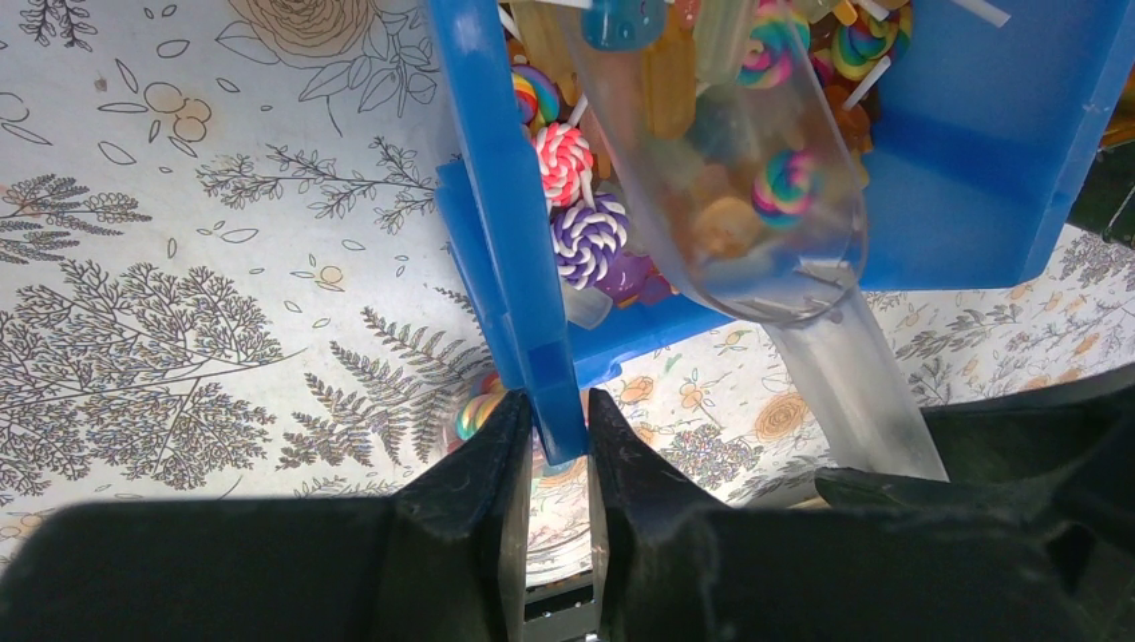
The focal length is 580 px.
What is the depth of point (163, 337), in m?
0.203
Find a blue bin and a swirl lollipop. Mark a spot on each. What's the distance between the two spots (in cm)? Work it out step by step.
Blue bin: pixel (999, 94), depth ≈ 15.0 cm
Swirl lollipop: pixel (786, 183), depth ≈ 14.7 cm
Difference in the image plane ≈ 6.3 cm
Depth difference = 15.0 - 14.7 = 0.3 cm
Total distance = √(difference in the image plane² + depth difference²) = √(6.3² + 0.3²) = 6.3 cm
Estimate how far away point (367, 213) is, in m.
0.203
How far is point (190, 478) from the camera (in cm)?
23.9
